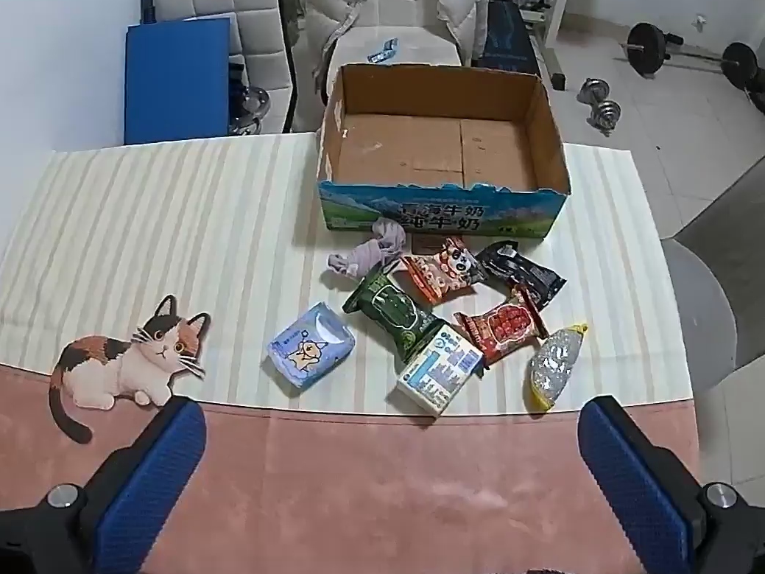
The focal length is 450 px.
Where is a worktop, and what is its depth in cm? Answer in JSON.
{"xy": [314, 502], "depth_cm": 47.0}
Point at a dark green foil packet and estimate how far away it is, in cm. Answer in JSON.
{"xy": [392, 315], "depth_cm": 55.8}
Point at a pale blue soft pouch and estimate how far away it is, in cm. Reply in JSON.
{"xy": [310, 347], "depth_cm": 53.8}
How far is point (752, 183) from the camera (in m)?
0.77
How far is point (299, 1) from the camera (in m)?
1.26
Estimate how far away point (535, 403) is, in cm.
53.0
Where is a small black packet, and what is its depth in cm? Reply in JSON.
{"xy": [517, 271], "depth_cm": 59.2}
